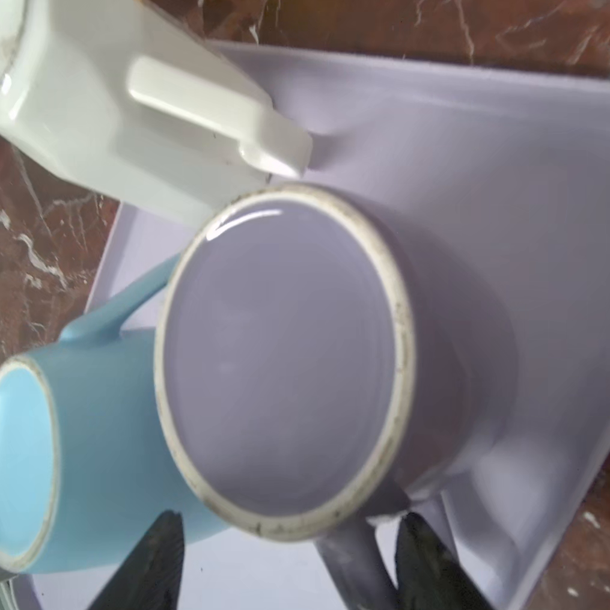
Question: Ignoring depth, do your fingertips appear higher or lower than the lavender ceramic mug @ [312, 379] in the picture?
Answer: lower

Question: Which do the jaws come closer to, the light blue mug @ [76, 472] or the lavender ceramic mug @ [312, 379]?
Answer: lavender ceramic mug

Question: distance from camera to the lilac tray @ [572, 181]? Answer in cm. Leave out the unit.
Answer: 13.2

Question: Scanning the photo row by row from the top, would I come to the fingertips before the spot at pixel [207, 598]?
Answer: yes

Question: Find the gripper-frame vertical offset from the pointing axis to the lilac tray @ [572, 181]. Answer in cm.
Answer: up by 6.0

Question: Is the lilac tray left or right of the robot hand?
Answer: right

